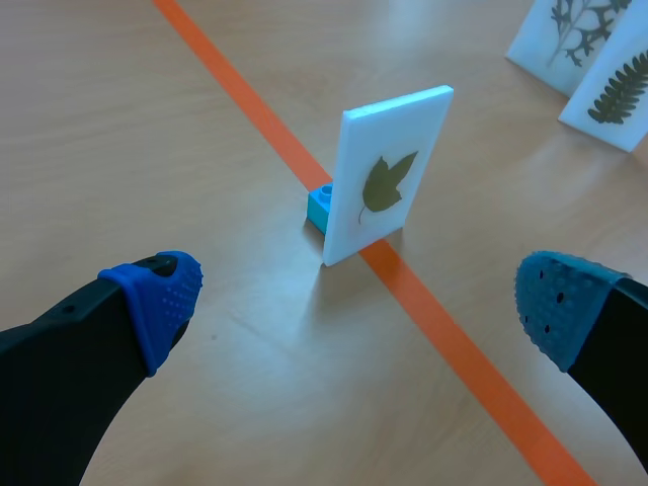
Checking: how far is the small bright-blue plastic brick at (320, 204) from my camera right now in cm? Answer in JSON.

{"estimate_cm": 21.8}

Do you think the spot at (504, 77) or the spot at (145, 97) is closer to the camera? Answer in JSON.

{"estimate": "spot at (145, 97)"}

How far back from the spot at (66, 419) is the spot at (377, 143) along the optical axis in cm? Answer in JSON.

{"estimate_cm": 9.7}

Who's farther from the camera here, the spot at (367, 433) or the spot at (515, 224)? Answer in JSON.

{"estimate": "spot at (515, 224)"}

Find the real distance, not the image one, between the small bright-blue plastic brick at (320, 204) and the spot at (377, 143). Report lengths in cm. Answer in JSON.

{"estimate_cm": 6.0}

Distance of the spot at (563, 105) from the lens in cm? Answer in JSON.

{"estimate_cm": 35.5}

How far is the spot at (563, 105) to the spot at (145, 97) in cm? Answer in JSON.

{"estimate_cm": 35.0}

